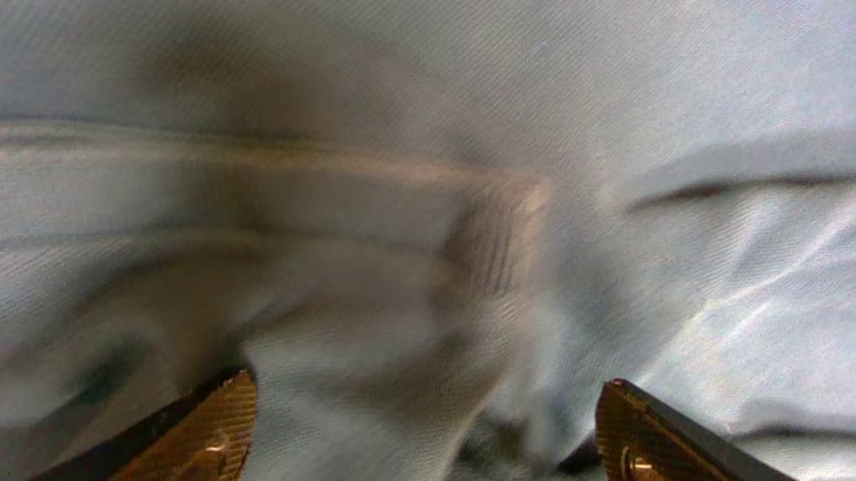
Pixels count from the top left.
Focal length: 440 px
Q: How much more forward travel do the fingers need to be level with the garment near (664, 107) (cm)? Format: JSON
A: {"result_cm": 6.5}
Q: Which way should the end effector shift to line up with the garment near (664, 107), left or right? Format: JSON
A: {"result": "right"}
